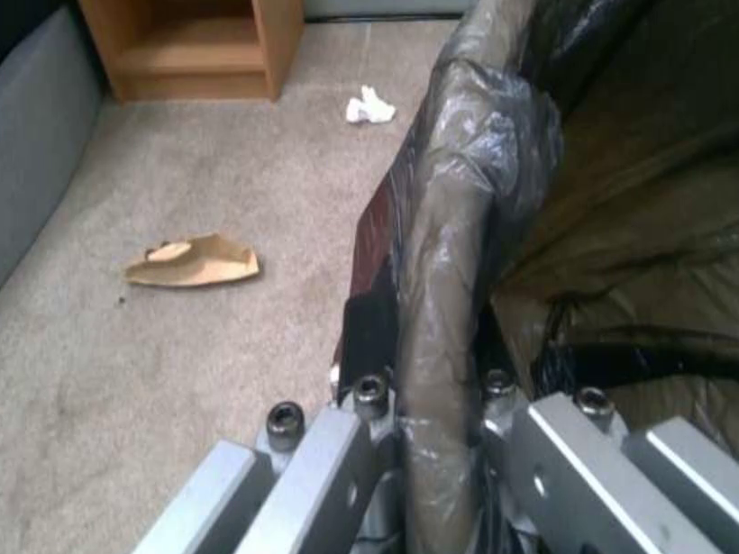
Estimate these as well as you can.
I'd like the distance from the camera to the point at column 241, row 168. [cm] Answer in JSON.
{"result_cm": 92.5}

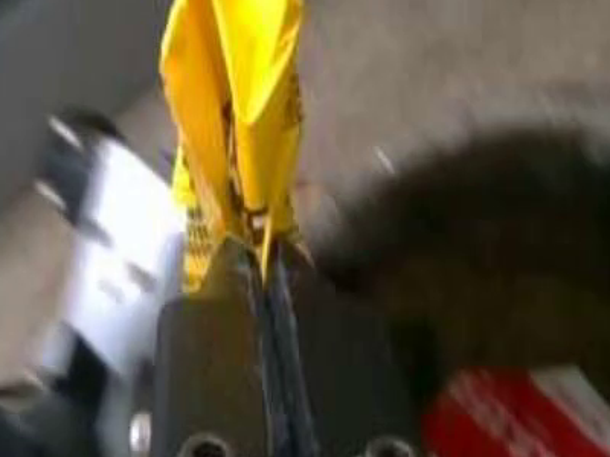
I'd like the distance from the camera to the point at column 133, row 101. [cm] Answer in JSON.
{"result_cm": 101.1}

